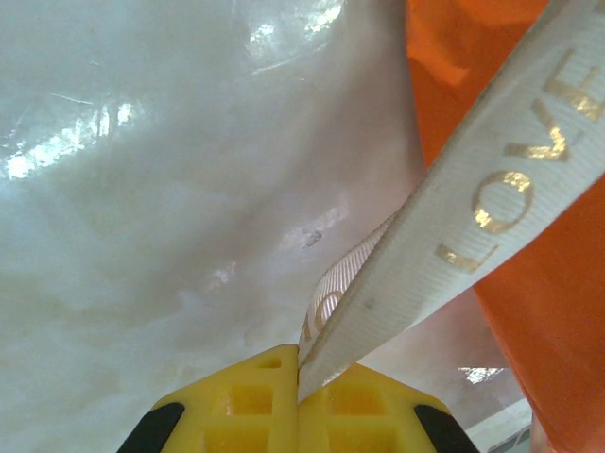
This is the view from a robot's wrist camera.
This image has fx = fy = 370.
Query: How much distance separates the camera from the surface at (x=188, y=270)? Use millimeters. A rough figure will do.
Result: About 114 millimeters.
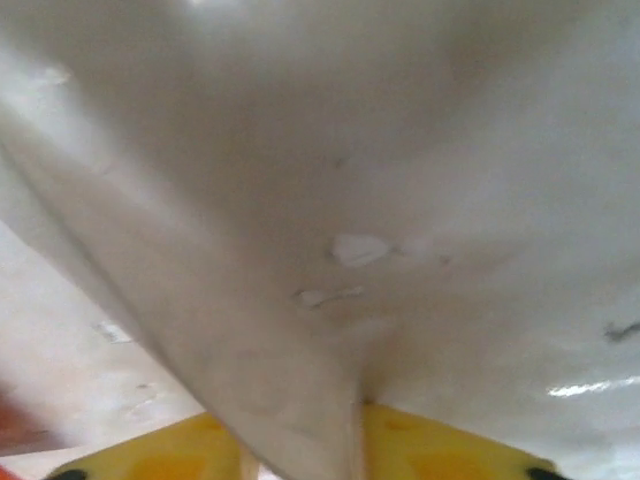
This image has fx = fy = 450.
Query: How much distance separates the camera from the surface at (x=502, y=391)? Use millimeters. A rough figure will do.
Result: About 83 millimeters.
